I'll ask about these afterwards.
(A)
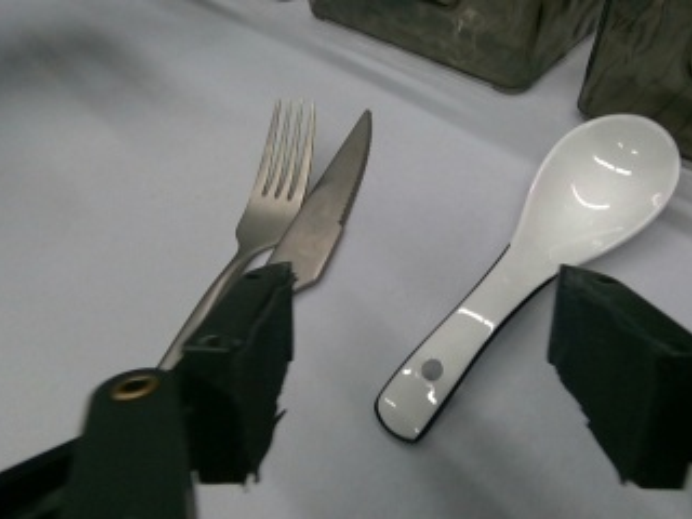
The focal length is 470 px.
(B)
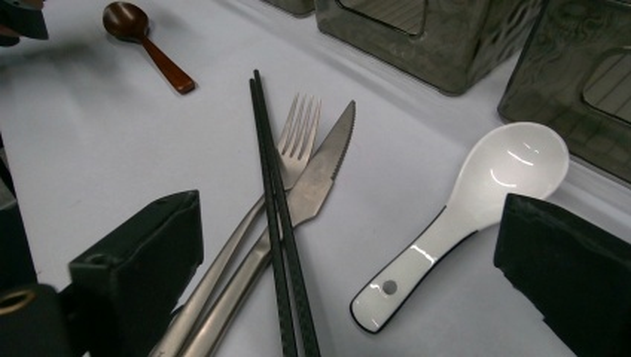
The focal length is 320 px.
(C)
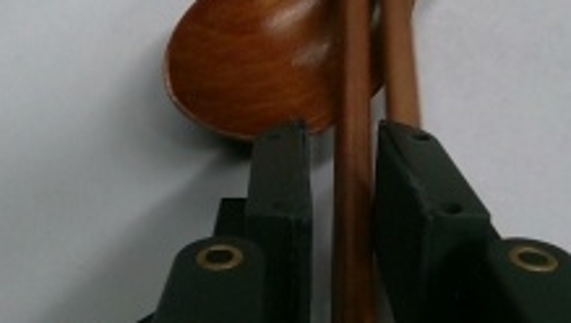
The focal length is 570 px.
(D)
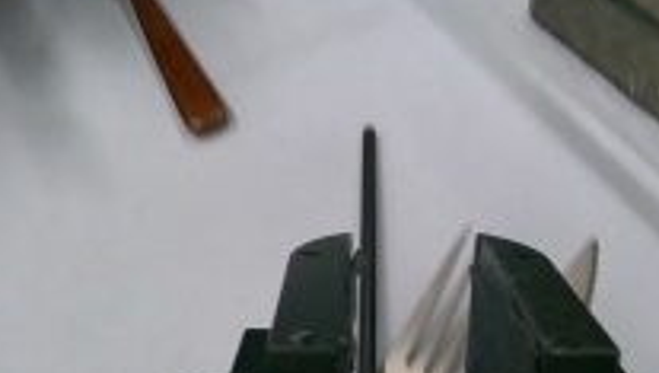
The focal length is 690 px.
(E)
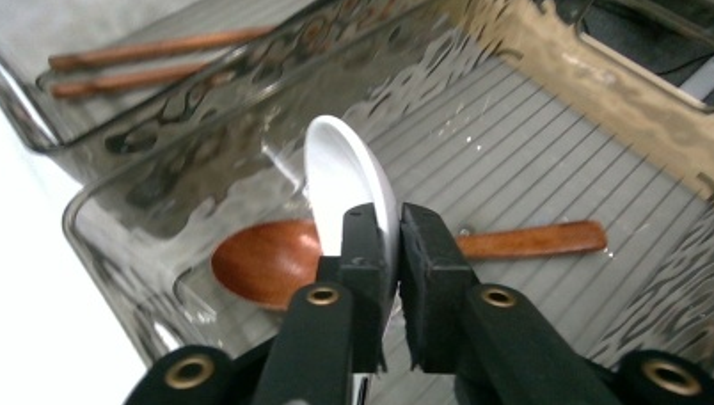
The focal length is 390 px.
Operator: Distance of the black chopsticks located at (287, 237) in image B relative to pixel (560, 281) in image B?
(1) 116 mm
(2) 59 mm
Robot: (1) 116 mm
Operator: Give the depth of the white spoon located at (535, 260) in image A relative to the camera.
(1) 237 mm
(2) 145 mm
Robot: (2) 145 mm
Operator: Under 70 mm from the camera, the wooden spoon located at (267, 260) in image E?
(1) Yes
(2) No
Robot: (2) No
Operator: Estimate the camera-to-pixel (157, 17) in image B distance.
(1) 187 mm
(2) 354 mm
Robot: (2) 354 mm
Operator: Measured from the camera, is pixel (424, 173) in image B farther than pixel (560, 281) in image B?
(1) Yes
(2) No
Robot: (1) Yes
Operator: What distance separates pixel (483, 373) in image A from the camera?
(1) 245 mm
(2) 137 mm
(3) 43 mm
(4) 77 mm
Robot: (2) 137 mm
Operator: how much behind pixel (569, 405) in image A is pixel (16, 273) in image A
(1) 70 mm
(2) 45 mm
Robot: (1) 70 mm
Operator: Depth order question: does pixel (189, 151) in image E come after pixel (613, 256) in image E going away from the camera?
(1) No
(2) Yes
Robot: (1) No
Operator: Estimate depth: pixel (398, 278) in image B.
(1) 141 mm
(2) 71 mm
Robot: (1) 141 mm
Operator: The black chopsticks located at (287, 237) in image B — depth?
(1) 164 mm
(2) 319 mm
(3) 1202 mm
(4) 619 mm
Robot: (1) 164 mm
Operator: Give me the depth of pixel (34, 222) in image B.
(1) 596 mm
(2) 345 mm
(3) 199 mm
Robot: (3) 199 mm
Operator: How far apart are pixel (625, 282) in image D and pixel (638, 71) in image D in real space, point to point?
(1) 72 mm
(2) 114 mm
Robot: (1) 72 mm
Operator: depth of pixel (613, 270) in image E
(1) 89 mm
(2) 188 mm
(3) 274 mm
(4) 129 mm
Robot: (2) 188 mm
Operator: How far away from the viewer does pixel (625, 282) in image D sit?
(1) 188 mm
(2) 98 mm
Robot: (1) 188 mm
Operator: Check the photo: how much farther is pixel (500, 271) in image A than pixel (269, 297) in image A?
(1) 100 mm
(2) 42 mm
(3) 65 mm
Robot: (3) 65 mm
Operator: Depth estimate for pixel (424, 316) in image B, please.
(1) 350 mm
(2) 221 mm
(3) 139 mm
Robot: (3) 139 mm
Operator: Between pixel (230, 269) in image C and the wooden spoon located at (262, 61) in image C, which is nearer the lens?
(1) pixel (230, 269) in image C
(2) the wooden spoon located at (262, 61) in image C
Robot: (1) pixel (230, 269) in image C
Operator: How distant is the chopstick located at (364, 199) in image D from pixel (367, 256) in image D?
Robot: 21 mm
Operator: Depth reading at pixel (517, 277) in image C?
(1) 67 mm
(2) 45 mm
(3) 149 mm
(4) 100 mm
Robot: (1) 67 mm
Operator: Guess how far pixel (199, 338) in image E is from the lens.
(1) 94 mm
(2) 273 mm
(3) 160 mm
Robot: (3) 160 mm
